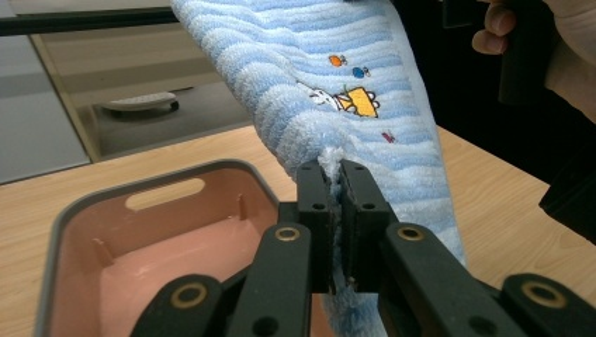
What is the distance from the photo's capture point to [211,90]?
2.135 meters

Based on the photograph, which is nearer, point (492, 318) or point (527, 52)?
point (492, 318)

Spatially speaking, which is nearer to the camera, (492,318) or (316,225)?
(492,318)

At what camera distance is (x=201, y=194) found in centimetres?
36.2

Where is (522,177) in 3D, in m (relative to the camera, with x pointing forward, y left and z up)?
(0.487, -0.360, -0.014)

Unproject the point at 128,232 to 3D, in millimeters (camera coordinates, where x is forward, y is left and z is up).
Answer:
(338, 189, -71)

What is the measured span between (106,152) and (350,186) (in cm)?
172.4

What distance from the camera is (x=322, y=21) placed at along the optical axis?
0.199 m

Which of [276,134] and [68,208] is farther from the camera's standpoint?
[68,208]

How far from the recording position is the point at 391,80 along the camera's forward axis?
19.4 centimetres

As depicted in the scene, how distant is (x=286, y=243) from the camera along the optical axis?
0.067 meters

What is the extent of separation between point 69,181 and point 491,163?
26.54 inches

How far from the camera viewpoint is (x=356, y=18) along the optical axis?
206 mm

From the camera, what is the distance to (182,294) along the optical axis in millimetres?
55

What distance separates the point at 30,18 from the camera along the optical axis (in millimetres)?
834

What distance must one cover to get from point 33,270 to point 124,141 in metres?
1.433

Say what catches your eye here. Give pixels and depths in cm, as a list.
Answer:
- pink bin [175, 238]: 36.8 cm

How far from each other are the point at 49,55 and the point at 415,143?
140.4 cm
